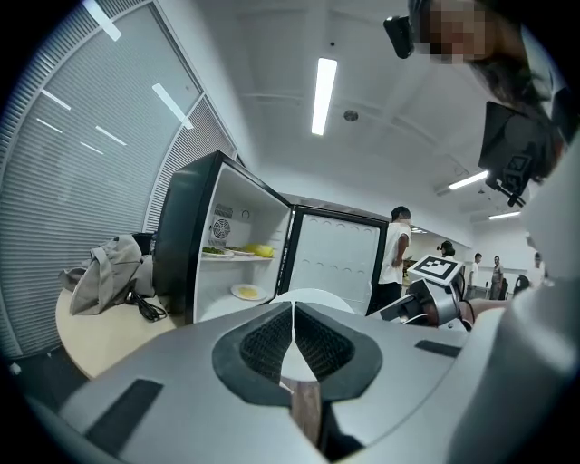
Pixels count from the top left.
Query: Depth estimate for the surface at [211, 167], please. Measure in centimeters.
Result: The camera is 26.7 centimeters from the surface at [211, 167].
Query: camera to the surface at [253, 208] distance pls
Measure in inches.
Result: Roughly 26.3 inches from the viewpoint.
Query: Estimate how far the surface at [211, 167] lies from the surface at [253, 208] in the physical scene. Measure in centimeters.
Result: It's about 40.1 centimeters.
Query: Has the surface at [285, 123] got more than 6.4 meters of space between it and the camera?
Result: No.
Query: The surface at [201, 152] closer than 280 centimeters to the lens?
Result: Yes.
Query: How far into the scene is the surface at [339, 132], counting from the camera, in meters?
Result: It's roughly 2.594 meters from the lens.
